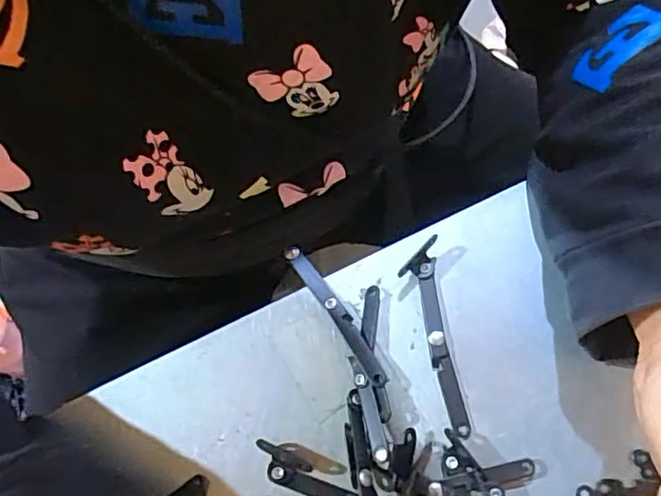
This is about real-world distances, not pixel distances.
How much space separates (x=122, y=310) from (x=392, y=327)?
25.1cm

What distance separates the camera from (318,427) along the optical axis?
29.6cm

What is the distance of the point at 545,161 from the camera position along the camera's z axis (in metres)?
0.32

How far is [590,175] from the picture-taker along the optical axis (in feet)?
0.90

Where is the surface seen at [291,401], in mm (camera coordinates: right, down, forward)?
(-19, 77, 301)

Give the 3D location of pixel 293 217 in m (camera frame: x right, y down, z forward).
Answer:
(-0.028, -0.023, 0.451)

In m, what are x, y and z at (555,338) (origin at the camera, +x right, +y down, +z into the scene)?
(0.117, 0.047, 0.304)

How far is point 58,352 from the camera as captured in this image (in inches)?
18.94

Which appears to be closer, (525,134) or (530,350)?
(530,350)

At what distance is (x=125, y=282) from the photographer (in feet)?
1.56

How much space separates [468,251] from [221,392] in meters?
0.15

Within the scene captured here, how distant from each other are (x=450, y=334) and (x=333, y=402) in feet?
0.23

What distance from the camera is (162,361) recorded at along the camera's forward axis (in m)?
0.31

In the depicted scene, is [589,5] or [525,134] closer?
[589,5]

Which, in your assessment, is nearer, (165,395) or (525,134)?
(165,395)

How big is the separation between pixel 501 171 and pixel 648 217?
282mm

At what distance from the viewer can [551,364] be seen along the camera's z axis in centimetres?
30.0

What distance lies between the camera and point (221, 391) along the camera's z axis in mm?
305

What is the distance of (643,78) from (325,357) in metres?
0.20

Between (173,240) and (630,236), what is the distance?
0.950ft

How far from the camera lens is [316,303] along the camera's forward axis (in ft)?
1.03
